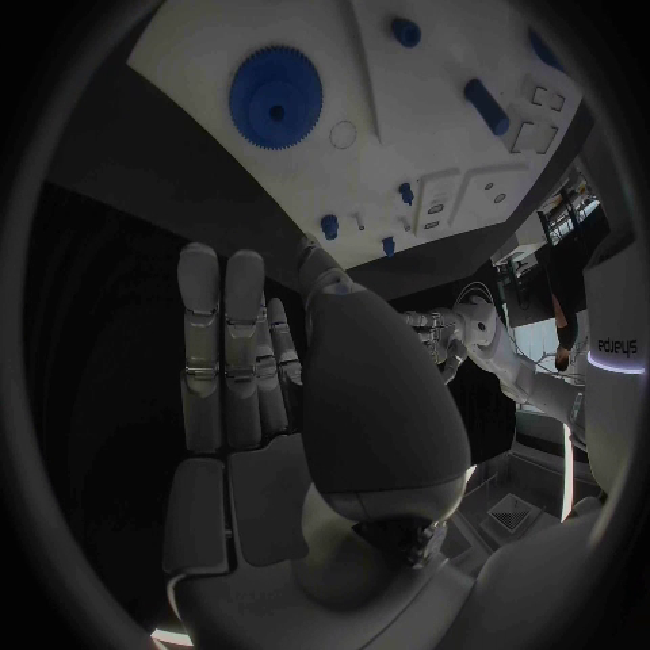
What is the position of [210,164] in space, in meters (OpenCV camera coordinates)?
(-0.096, -0.111, 0.118)

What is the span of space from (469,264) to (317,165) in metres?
0.571

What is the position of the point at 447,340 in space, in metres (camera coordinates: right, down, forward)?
(0.258, 0.027, 0.315)

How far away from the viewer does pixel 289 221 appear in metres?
0.216

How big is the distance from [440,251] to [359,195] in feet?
0.936

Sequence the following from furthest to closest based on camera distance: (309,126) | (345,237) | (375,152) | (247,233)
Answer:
(345,237) → (247,233) → (375,152) → (309,126)

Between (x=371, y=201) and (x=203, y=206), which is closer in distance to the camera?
(x=203, y=206)

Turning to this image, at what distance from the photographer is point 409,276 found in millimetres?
487

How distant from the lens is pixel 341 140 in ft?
0.408

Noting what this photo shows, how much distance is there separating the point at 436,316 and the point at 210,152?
1.267 ft

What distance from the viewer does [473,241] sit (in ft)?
1.044

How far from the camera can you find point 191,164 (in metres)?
0.110

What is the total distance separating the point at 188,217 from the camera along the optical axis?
0.160 meters

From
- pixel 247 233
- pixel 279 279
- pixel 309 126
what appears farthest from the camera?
pixel 279 279

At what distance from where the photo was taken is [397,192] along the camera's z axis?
18.8cm

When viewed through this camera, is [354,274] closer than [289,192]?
No

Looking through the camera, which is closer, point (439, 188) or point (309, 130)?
point (309, 130)

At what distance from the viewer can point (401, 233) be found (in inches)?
10.73

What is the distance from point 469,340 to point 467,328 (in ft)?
0.074

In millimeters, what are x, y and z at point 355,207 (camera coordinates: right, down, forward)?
(44, -115, 206)

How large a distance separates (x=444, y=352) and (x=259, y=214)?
38.0cm

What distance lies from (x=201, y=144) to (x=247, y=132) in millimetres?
47

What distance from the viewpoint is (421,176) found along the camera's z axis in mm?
164
